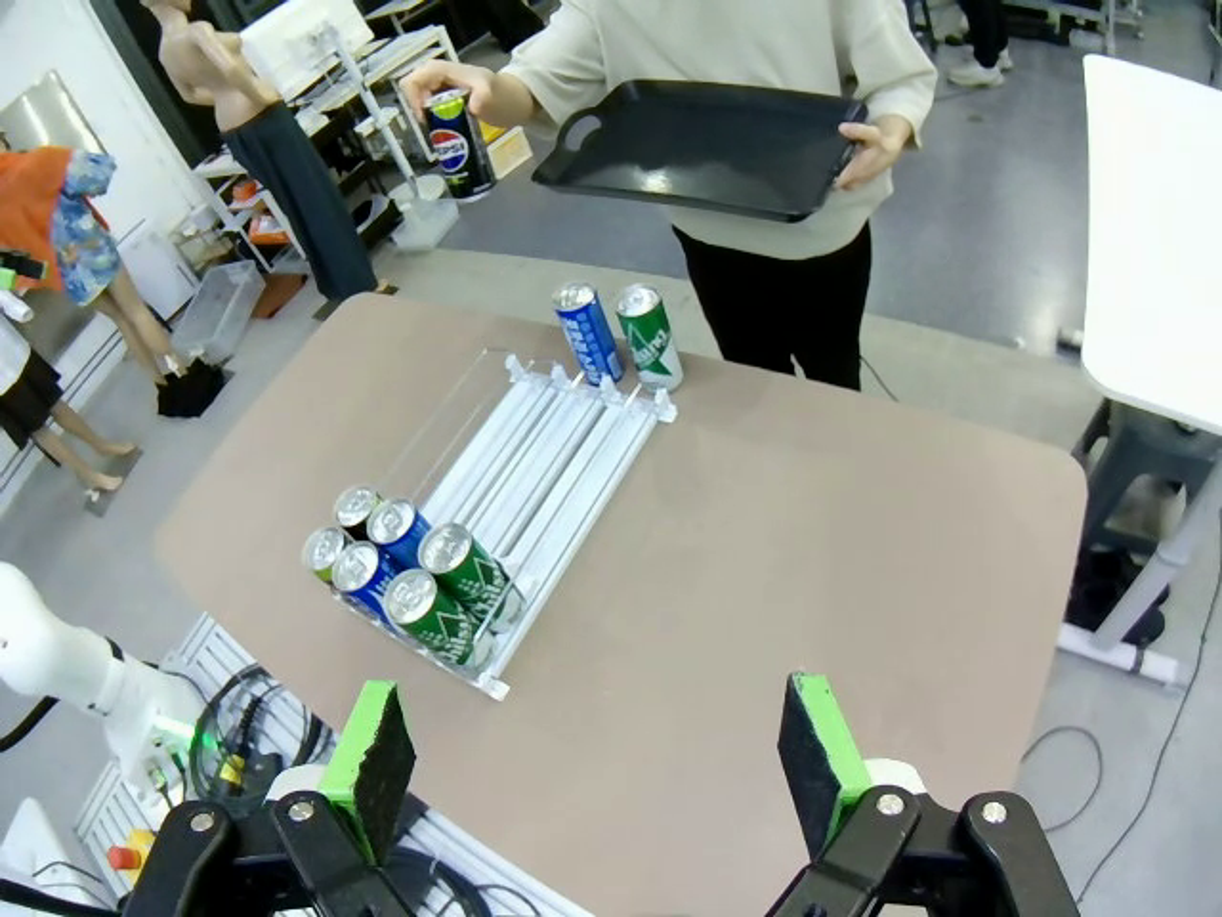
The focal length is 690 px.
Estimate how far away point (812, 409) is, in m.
0.740
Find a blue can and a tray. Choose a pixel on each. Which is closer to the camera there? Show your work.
Blue can: at (396, 524), depth ≈ 62.0 cm
Tray: at (749, 151), depth ≈ 70.2 cm
Comparison: 62.0 < 70.2
Answer: blue can
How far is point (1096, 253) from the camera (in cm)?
77.7
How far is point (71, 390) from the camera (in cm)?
345.8
